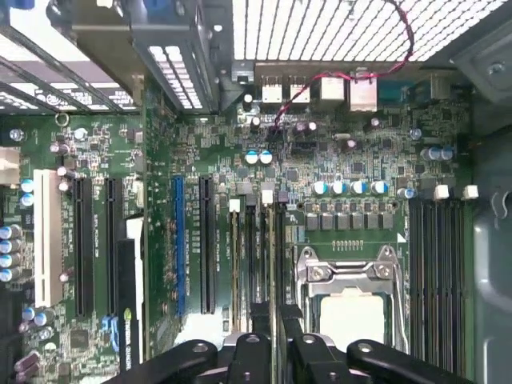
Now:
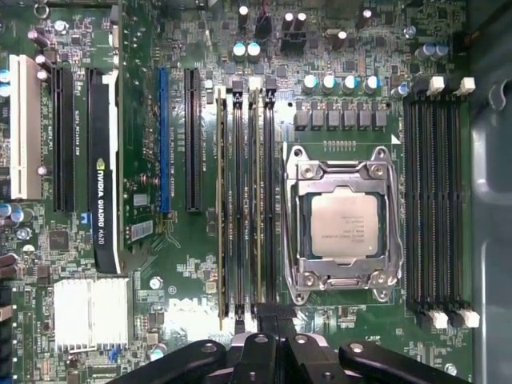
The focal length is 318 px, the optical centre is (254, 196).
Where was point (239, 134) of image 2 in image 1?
[252, 240]
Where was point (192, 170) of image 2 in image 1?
[207, 274]
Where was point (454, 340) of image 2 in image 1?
out of view
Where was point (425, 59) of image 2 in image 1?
[430, 160]
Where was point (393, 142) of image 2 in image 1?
[399, 240]
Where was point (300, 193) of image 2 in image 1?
[310, 294]
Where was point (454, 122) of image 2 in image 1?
[457, 222]
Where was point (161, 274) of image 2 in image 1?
hidden
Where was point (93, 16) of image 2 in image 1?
[110, 122]
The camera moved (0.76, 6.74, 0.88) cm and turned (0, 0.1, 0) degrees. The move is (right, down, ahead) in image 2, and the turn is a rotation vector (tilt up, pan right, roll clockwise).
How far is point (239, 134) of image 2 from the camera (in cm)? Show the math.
In image 1: (252, 240)
Lens distortion: small
Corrected for the turn = (252, 240) rotated by (0, -0.1, 0) degrees = (251, 240)
Disparity in y = 240 - 134 = 106 px
Pixels from centre = 240 - 196 = 44 px
Depth = (focal length × move down - pixels from centre × move ahead) / disparity = (318 × 6.74 - 44 × 0.88) / 106 = (2143.32 - 38.72) / 106 = 2104.6 / 106 = 19.9 cm
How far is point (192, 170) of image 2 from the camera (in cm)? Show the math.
In image 1: (207, 274)
Lens distortion: small
Corrected for the turn = (207, 274) rotated by (0, -0.1, 0) degrees = (206, 274)
Disparity in y = 274 - 170 = 104 px
Pixels from centre = 274 - 196 = 78 px
Depth = (focal length × move down - pixels from centre × move ahead) / disparity = (318 × 6.74 - 78 × 0.88) / 104 = (2143.32 - 68.64) / 104 = 2074.68 / 104 = 19.9 cm
